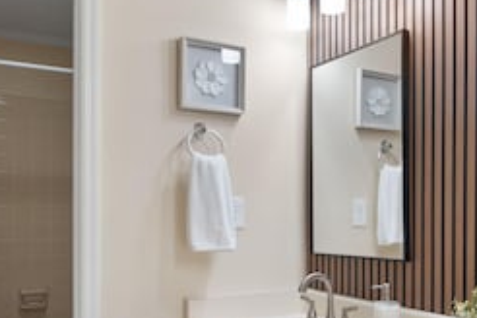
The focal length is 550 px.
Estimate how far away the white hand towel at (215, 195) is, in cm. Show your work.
Endpoints: (212, 154), (211, 251)
Actual size ~ 37.4 cm
Size in the image = sqrt((212 - 211)**2 + (251 - 154)**2) = 97 px
Depth = focal length * actual size / size in the image = 550 * 37.4 / 97 = 212.1 cm
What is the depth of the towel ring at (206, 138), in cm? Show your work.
Endpoints: (185, 144), (225, 144)
Actual size ~ 15.9 cm
Size in the image = 225 - 185 = 40 px
Depth = focal length * actual size / size in the image = 550 * 15.9 / 40 = 218.6 cm
